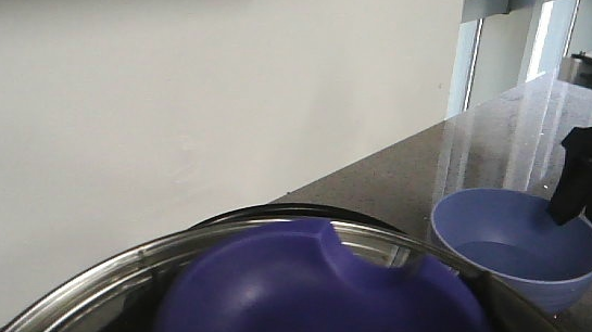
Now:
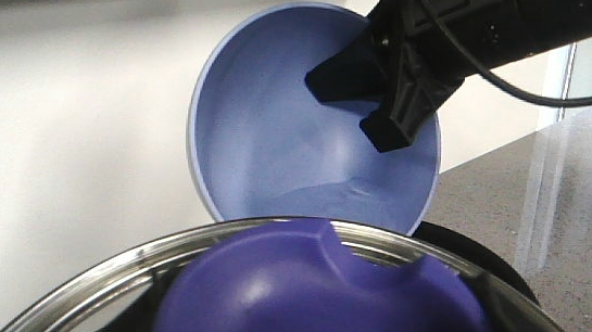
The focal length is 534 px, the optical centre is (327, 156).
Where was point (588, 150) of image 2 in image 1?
[491, 138]
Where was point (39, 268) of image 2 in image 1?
out of view
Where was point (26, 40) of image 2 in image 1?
out of view
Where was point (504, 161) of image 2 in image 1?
[415, 149]
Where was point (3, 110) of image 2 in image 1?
out of view
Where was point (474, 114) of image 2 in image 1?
[387, 103]
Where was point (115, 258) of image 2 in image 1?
moved
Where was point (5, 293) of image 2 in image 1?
out of view
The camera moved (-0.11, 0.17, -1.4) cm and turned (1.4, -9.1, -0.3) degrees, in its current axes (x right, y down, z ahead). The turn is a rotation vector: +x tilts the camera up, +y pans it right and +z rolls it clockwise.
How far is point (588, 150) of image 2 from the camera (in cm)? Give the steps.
In image 1: (491, 138)
Lens distortion: small
With the camera's turn undone = (491, 138) rotated by (-1.4, 9.1, 0.3) degrees = (589, 151)
Parallax in x = 589 - 588 = 1 px, too small to triangulate
Estimated depth ≈ 77.7 cm
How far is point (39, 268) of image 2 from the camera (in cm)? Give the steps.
In image 1: out of view, so can't triangulate
Estimated depth ≈ 43.2 cm
